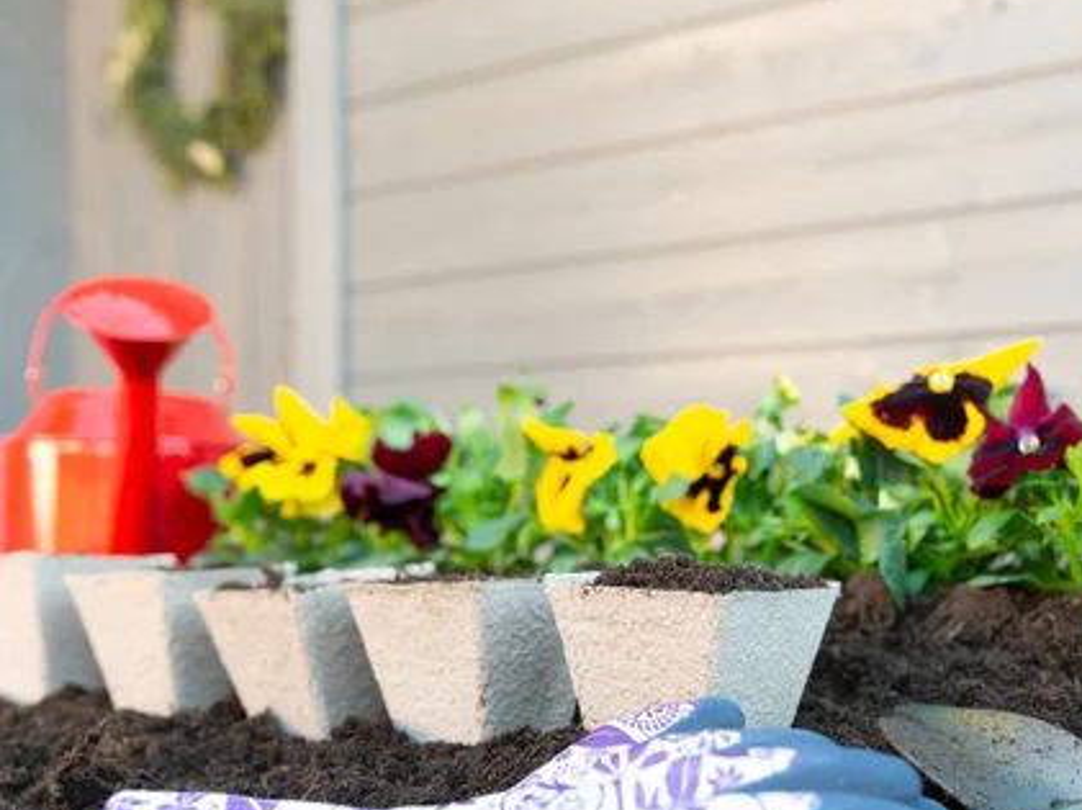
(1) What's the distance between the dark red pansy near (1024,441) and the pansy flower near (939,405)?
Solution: about 4 centimeters
